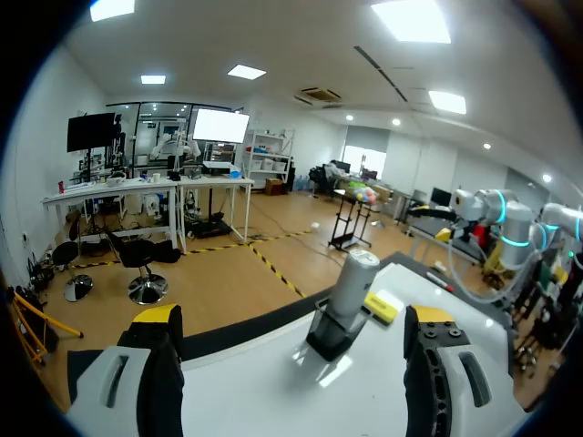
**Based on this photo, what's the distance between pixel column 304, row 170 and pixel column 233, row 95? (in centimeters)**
Looks like 297 cm.

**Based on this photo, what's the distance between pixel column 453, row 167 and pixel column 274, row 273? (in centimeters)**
Looks like 453 cm.

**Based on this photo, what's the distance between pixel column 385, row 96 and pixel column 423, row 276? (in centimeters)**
Looks like 351 cm.

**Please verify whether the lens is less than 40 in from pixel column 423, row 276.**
yes

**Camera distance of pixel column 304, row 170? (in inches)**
Pixel column 304, row 170 sits about 212 in away.

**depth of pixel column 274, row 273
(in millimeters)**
About 1793 mm from the camera.

